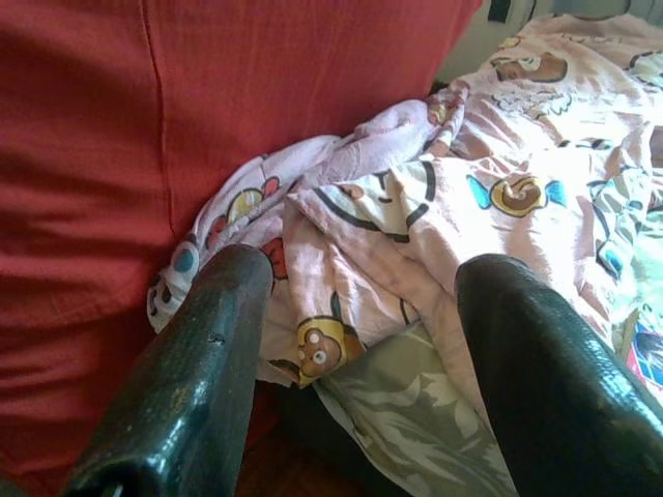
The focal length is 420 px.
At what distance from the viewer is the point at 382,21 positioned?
563 mm

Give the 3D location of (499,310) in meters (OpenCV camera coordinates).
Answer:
(0.032, 0.012, 0.081)

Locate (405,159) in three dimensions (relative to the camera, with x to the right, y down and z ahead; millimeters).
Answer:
(110, -133, 619)

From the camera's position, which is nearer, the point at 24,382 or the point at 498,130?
the point at 24,382

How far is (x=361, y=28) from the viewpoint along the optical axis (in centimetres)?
54.3

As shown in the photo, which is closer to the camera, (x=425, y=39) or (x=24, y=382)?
(x=24, y=382)

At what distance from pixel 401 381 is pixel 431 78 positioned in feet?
2.01

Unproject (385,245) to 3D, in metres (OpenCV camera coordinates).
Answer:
(0.065, -0.005, 0.498)

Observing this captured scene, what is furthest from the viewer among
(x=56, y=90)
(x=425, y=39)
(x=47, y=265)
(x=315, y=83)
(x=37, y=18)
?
(x=425, y=39)

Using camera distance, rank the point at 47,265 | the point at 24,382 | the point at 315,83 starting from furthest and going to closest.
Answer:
the point at 315,83
the point at 24,382
the point at 47,265

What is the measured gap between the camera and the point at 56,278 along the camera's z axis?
406mm

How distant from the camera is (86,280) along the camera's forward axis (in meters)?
0.44

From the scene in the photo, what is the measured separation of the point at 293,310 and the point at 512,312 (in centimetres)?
41.3

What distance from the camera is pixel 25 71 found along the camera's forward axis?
0.28 metres

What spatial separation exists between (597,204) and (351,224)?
35.3 cm

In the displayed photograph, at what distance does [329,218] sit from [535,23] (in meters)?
1.12

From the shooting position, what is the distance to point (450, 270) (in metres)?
0.46

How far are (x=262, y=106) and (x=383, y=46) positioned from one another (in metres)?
0.22

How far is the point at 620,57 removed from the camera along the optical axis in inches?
39.94

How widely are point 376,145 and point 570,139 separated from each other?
0.39 m

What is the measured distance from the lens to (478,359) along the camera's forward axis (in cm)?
9.2

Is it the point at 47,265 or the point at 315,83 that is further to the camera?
the point at 315,83

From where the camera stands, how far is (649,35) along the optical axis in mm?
1097
